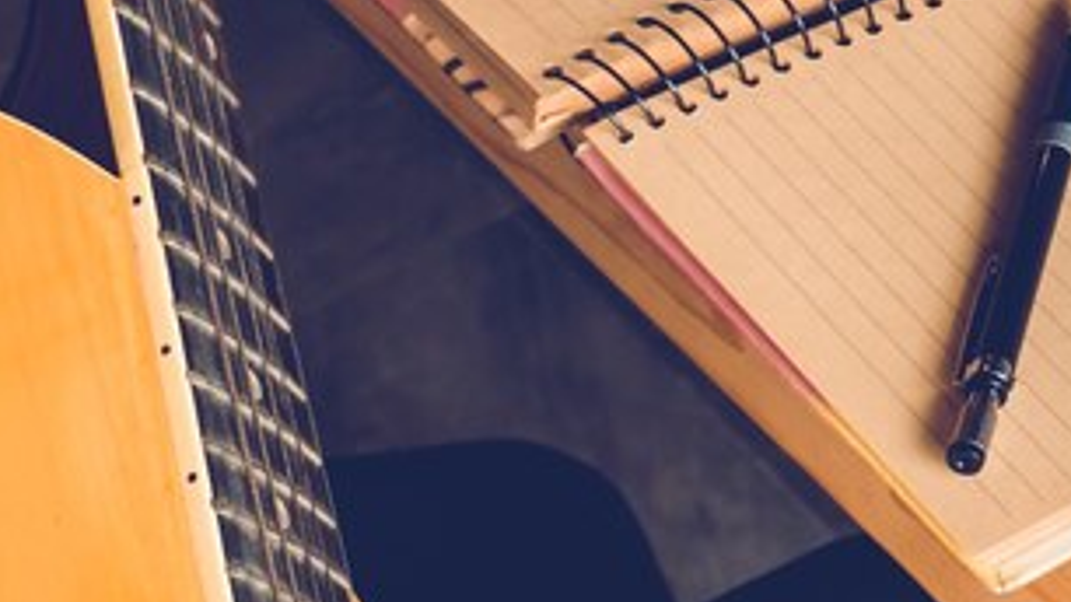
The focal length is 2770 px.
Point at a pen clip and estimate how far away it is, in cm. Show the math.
Location: (978, 316)
Opposite edges: (960, 383), (995, 253)
Size in pixels = sqrt((995 - 960)**2 + (383 - 253)**2) = 135 px
Actual size ~ 3.7 cm
Distance from the camera = focal length * actual size / size in pixels = 2770 * 3.7 / 135 = 75.9 cm
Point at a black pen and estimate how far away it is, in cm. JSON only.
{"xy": [1027, 246], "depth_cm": 75.7}
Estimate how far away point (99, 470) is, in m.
0.734
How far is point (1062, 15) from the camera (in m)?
0.795
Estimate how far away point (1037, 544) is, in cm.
74.5
